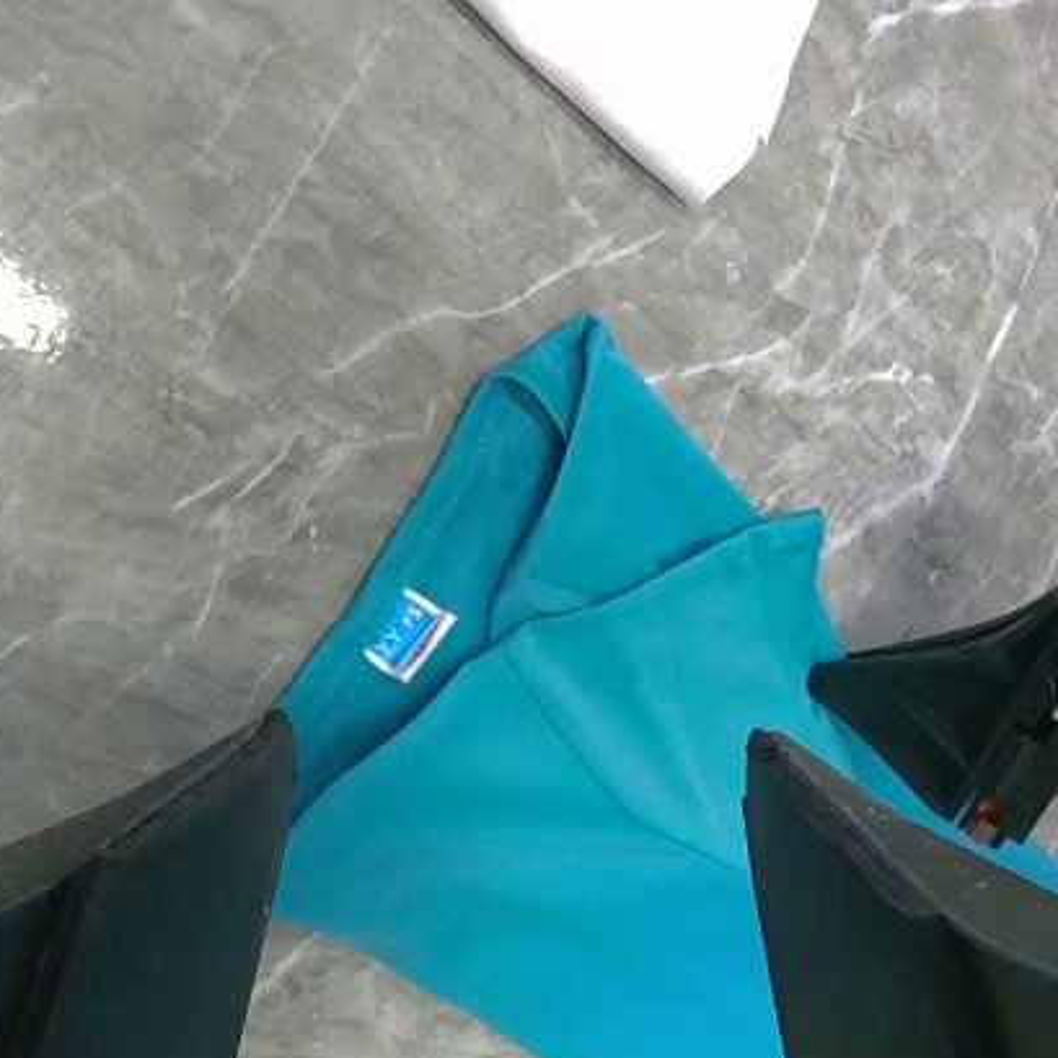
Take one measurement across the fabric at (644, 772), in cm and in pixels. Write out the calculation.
True size ≈ 21.5 cm
Edge pixels: (501, 1030), (788, 515)
Apparent size = √((788 − 501)² + (1030 − 515)²) = 590 px
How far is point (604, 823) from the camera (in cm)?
35.7
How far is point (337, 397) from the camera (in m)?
0.292
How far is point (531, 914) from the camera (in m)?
0.349
